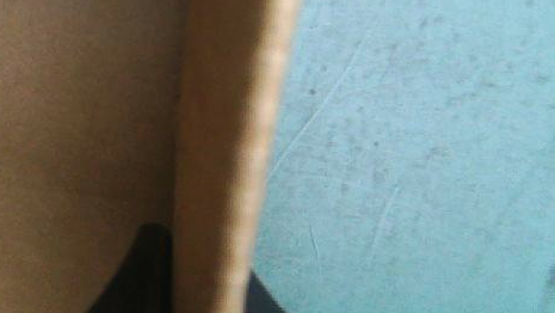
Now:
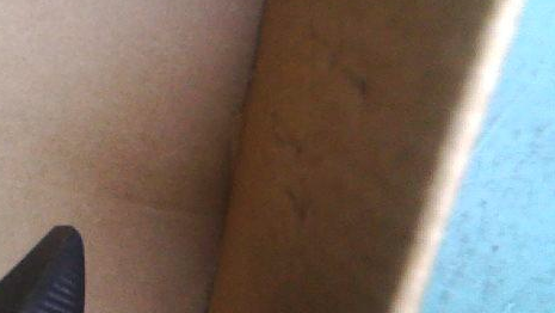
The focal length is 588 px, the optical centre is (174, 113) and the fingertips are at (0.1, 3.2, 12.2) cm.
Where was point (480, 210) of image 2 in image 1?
[360, 115]
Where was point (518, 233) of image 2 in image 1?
[392, 129]
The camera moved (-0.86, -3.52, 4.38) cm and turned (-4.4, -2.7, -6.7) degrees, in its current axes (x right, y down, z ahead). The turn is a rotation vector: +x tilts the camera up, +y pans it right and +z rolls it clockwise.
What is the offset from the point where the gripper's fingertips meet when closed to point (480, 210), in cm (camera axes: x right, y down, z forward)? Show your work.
Same point in image 1: (360, 115)
Lens distortion: small
Corrected for the turn = (360, 115) rotated by (4.4, 2.7, 6.7) degrees = (392, 93)
Shift in y = 93 - 210 = -117 px
Pixels from centre = 93 - 113 = -20 px
Depth = (focal length * move down - pixels from centre * move ahead) / shift = (588 * (-3.52) - (-20) * 4.38) / (-117) = (-2069.76 - (-87.6)) / (-117) = -1982.16 / (-117) = 16.9 cm
Right of the camera = (x - centre x) * depth / focal length = (480 - 174) * 16.9 / 588 = 8.8 cm
Down from the camera = (y - centre y) * depth / focal length = (210 - 113) * 16.9 / 588 = 2.8 cm
From the fingertips = (right, down, depth) - fingertips = (8.8, 2.8, 16.9) - (0.1, 3.2, 12.2) = (8.7, -0.4, 4.7) cm
Between the fingers? no
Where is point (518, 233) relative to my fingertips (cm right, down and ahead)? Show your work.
Same point in image 1: (392, 129)
Lens distortion: small
Corrected for the turn = (392, 129) rotated by (4.4, 2.7, 6.7) degrees = (423, 111)
Shift in y = 111 - 233 = -122 px
Pixels from centre = 111 - 113 = -2 px
Depth = (focal length * move down - pixels from centre * move ahead) / shift = (588 * (-3.52) - (-2) * 4.38) / (-122) = (-2069.76 - (-8.76)) / (-122) = -2061 / (-122) = 16.9 cm
Right of the camera = (x - centre x) * depth / focal length = (518 - 174) * 16.9 / 588 = 9.9 cm
Down from the camera = (y - centre y) * depth / focal length = (233 - 113) * 16.9 / 588 = 3.4 cm
From the fingertips = (right, down, depth) - fingertips = (9.9, 3.4, 16.9) - (0.1, 3.2, 12.2) = (9.8, 0.2, 4.7) cm
Between the fingers? no
